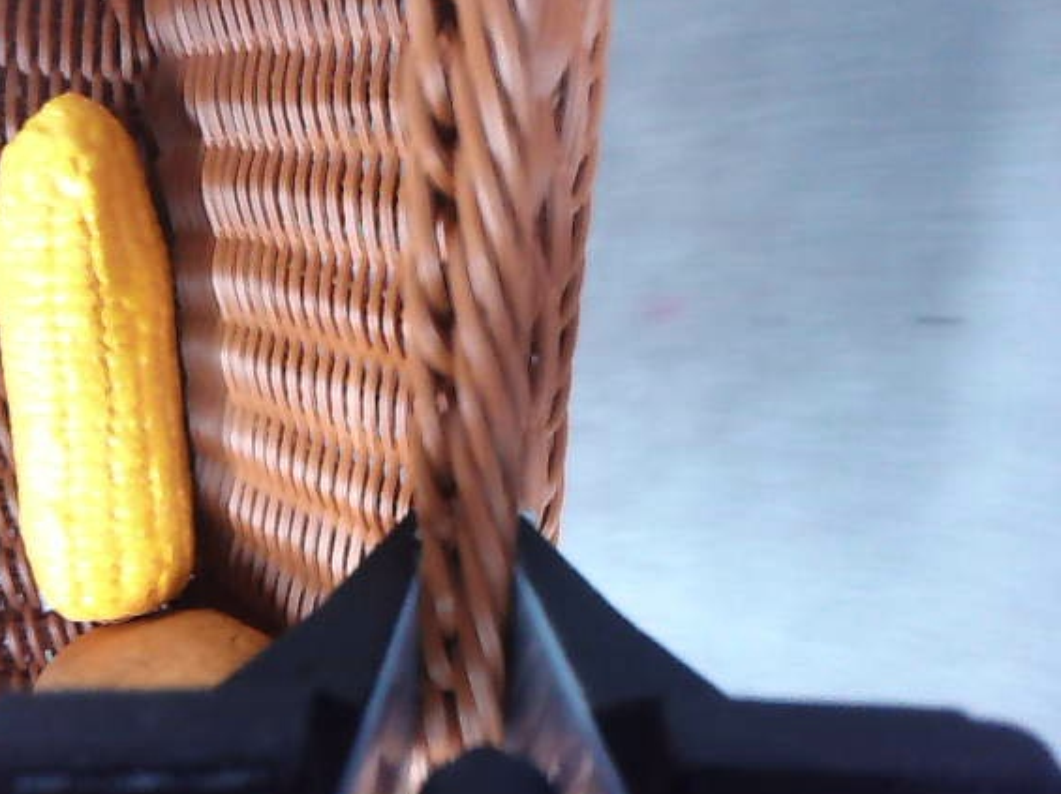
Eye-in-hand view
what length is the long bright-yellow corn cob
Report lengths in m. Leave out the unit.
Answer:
0.134
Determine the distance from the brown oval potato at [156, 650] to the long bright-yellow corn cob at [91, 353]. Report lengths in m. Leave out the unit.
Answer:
0.076
